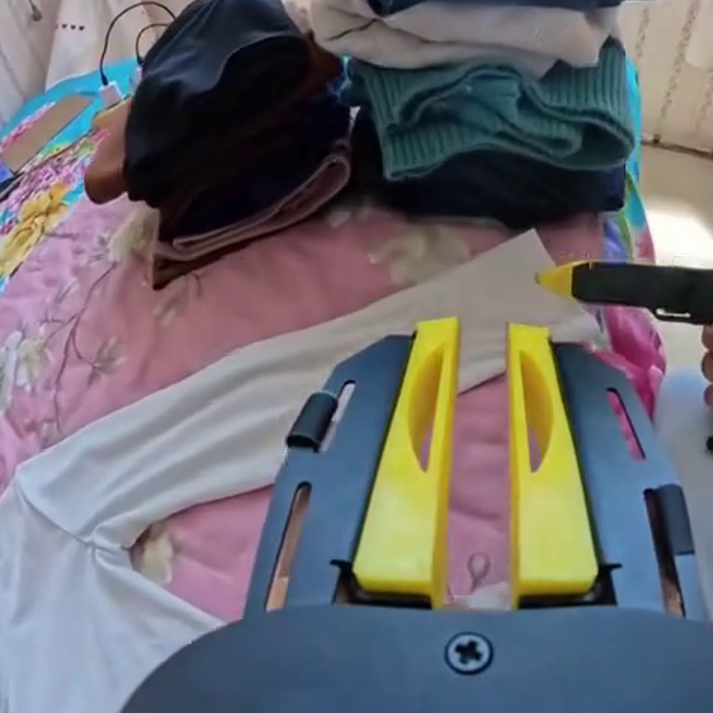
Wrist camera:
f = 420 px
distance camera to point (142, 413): 41.1 centimetres
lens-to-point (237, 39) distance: 33.4 centimetres
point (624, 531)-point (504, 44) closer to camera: point (624, 531)
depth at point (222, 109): 36.8 centimetres
